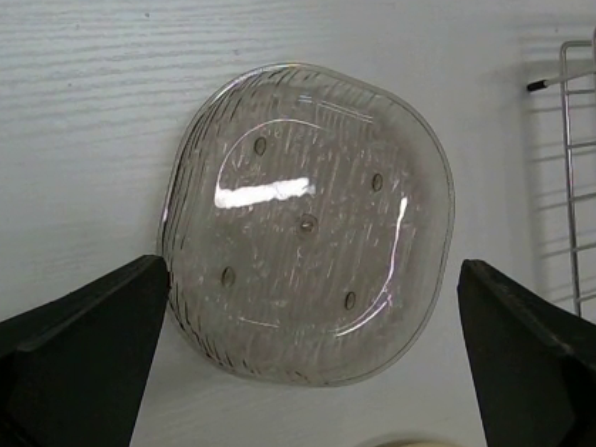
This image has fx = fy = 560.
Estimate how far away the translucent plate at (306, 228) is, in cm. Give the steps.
Physical span: about 14.6 cm
Opposite edges: (276, 380), (337, 74)
Span in the image = sqrt((337 - 276)^2 + (380 - 74)^2) = 312 px
Depth = focal length * physical span / span in the image = 560 * 14.6 / 312 = 26.2 cm
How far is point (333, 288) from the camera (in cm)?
28.0
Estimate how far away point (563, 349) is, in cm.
8.5
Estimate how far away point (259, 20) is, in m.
0.264
